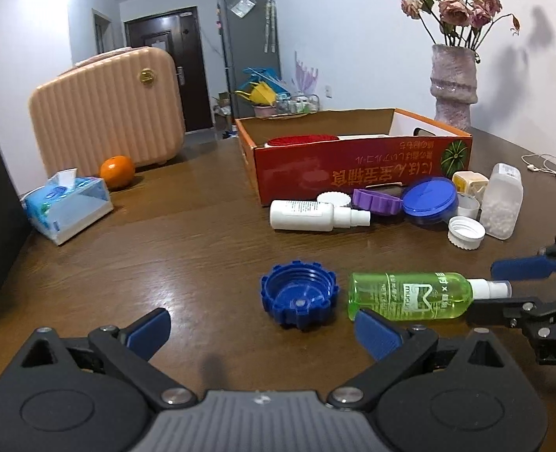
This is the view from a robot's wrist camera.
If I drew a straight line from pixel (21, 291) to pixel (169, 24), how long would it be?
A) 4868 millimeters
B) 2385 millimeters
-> A)
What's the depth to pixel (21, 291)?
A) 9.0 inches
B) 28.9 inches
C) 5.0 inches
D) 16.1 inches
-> A)
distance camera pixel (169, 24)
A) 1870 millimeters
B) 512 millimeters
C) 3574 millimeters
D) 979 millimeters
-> C)
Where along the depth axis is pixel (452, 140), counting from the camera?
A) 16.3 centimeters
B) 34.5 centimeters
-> B)
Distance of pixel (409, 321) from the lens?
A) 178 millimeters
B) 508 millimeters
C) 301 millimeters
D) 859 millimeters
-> A)
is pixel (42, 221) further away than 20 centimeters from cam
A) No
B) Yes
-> B)
